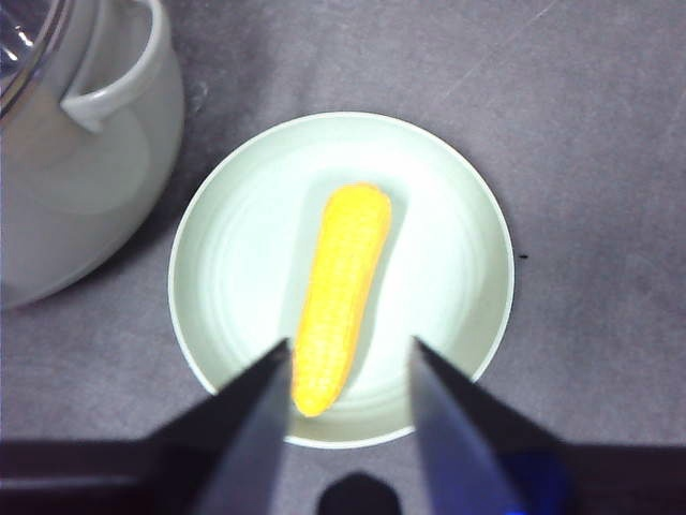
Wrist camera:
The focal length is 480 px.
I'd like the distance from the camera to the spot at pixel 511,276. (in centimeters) 27.0 cm
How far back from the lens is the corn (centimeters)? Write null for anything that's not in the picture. 26.0 cm
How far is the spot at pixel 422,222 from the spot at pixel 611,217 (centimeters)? 11.6 cm
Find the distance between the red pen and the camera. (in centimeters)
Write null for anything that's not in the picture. null
